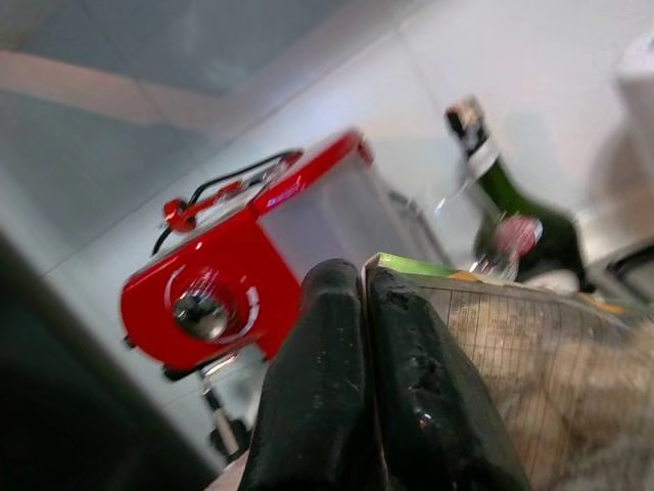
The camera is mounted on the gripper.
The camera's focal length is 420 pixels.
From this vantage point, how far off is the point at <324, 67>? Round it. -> Approx. 0.46 metres.
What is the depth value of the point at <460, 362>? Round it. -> Approx. 0.06 metres.
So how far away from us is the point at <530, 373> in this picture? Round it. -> Approx. 0.10 metres.
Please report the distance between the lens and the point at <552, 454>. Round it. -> Approx. 0.09 metres.
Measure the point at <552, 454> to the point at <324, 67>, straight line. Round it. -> Approx. 0.44 metres.
